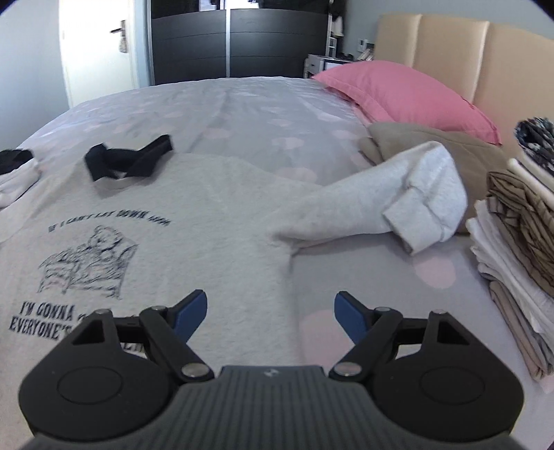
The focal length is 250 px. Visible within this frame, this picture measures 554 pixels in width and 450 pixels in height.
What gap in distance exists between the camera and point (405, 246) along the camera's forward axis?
32.3 centimetres

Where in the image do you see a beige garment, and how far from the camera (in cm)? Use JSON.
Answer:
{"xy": [450, 145], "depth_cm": 44.9}

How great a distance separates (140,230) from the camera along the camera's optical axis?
31.3cm

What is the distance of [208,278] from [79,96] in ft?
8.97

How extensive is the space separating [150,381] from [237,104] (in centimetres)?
89.7

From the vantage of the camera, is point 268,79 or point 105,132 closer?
point 105,132

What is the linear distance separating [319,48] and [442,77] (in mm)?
1493

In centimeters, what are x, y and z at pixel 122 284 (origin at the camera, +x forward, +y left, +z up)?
(25.2, 16.6, -5.5)

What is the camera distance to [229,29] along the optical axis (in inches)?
66.61

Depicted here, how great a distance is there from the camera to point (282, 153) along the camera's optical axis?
51.4 cm

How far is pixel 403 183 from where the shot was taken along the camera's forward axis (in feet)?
1.01

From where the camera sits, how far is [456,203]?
0.28 metres

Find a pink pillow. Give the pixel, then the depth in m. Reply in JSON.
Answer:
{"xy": [398, 93], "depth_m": 0.642}

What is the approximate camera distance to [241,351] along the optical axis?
0.689 feet

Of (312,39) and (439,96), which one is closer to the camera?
(439,96)

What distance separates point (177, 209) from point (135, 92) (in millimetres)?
1226

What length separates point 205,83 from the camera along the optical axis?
1.14 metres

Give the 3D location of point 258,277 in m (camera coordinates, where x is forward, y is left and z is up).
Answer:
(0.271, 0.015, -0.045)

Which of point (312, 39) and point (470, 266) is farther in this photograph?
point (312, 39)
